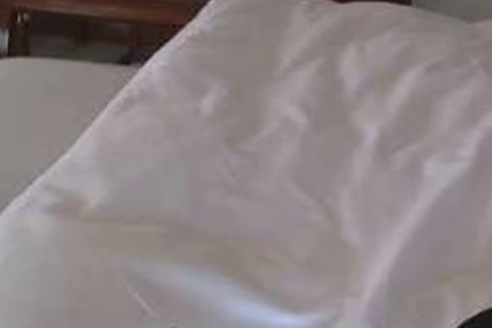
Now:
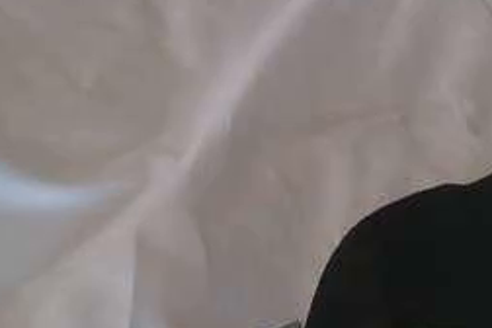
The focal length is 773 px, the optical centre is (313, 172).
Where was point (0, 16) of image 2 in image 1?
[247, 222]
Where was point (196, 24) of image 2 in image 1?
[359, 219]
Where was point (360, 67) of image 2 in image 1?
[466, 242]
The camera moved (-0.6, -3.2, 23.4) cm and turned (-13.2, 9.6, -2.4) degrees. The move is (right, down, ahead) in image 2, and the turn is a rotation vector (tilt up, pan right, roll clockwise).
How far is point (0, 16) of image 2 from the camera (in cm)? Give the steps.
Same point in image 1: (247, 222)
Lens distortion: small
Corrected for the turn = (247, 222) rotated by (13.2, -9.6, 2.4) degrees = (113, 35)
Parallax in x = 113 - 0 = 113 px
Pixels from centre = 113 - 313 = -200 px
Depth = (focal length * move right - pixels from centre * move ahead) / parallax = (773 * (-0.6) - (-200) * 23.4) / 113 = (-463.8 - (-4680)) / 113 = 4216.2 / 113 = 37.3 cm
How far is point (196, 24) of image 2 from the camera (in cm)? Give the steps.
Same point in image 1: (359, 219)
Lens distortion: small
Corrected for the turn = (359, 219) rotated by (13.2, -9.6, 2.4) degrees = (230, 38)
Parallax in x = 230 - 196 = 34 px
Pixels from centre = 230 - 313 = -83 px
Depth = (focal length * move right - pixels from centre * move ahead) / parallax = (773 * (-0.6) - (-83) * 23.4) / 34 = (-463.8 - (-1942.2)) / 34 = 1478.4 / 34 = 43.5 cm
